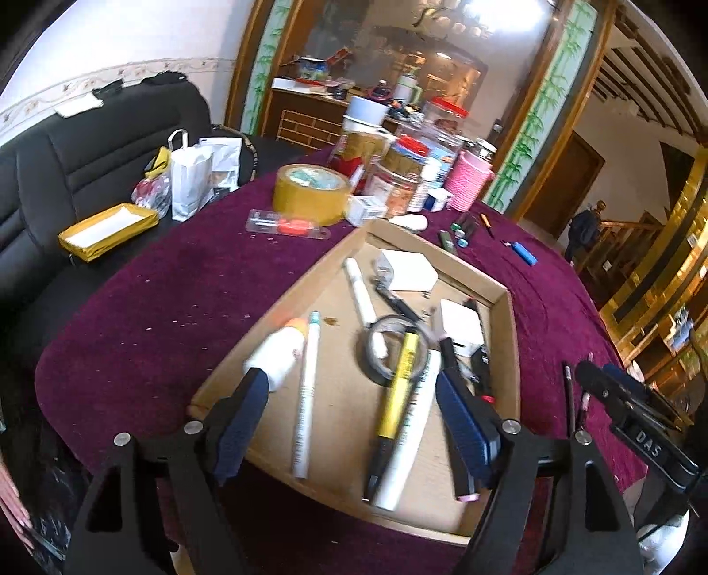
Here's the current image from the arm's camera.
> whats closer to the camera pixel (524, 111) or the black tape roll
black tape roll
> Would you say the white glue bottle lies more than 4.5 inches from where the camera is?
yep
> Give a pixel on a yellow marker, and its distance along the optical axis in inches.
(398, 385), 7.3 inches
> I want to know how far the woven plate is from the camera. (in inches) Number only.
not in view
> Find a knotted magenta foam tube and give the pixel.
no knotted magenta foam tube visible
